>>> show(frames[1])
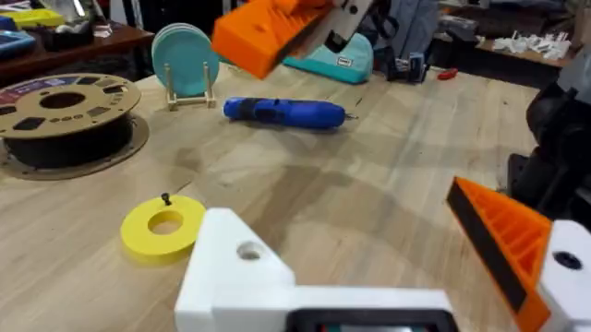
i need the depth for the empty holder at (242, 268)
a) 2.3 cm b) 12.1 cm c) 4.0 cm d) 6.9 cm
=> b
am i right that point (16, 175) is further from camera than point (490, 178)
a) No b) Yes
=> a
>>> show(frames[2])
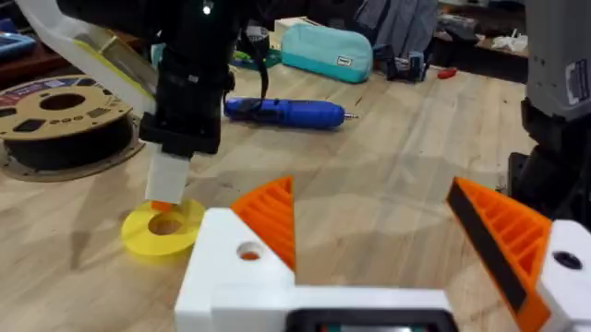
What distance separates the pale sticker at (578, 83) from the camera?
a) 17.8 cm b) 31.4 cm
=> b
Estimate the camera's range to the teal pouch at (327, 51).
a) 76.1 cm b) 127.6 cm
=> a
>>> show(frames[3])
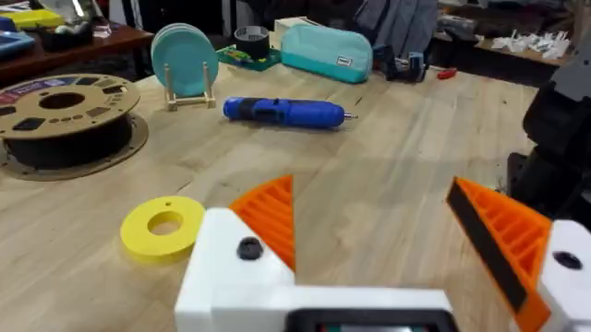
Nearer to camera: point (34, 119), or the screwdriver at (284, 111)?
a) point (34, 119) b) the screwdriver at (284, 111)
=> a
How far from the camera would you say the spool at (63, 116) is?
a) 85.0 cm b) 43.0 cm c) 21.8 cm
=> b
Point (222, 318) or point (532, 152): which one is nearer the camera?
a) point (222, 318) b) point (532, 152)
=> a
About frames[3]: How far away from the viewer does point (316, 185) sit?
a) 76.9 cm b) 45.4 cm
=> b
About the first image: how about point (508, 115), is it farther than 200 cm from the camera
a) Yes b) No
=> b
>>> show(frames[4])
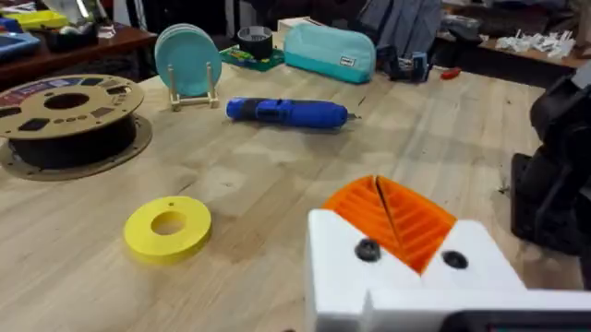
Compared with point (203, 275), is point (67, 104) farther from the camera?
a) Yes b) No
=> a
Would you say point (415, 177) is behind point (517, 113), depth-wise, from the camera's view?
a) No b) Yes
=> a
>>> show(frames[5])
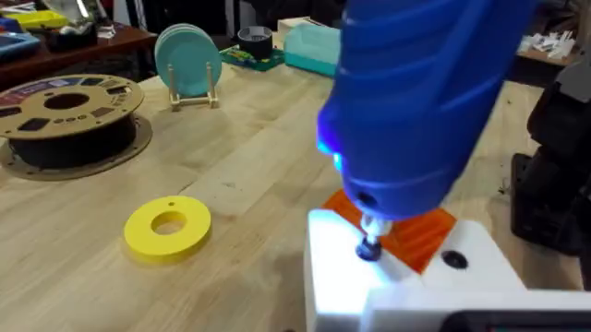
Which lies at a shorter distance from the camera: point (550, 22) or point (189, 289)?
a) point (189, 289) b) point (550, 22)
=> a
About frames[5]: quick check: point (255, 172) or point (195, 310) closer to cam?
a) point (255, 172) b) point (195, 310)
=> b
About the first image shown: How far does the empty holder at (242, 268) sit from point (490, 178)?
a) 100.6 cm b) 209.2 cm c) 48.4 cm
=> c
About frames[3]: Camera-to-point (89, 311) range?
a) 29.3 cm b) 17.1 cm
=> a
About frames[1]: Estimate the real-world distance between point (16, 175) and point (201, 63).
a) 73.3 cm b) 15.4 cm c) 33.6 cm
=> c
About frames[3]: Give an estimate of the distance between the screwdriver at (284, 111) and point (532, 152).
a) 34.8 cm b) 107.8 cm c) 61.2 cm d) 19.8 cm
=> a
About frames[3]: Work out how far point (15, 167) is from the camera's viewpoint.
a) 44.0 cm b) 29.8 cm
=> a
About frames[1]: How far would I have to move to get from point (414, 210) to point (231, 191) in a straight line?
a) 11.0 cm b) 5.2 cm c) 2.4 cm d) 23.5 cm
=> d
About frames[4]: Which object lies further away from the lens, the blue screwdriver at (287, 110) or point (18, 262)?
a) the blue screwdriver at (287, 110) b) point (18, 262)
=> a
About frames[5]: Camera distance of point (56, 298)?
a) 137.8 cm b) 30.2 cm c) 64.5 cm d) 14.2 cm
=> b
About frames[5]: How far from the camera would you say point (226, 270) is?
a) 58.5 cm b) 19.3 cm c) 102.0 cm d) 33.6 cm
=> d
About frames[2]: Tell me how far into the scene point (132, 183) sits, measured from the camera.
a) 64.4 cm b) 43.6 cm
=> b
